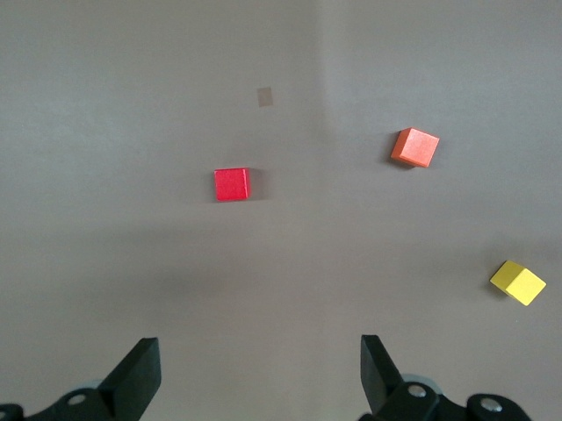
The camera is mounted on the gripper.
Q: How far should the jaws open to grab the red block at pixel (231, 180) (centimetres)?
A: That'd be about 5.4 centimetres.
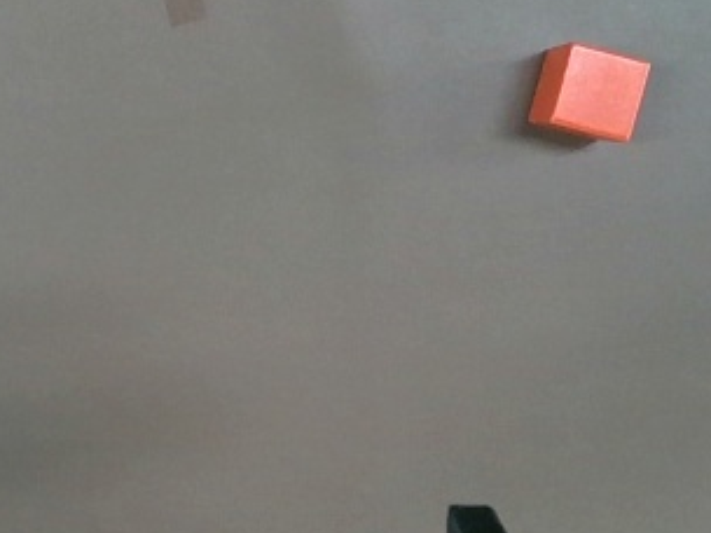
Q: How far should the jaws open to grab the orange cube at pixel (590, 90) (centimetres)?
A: That'd be about 6.0 centimetres.
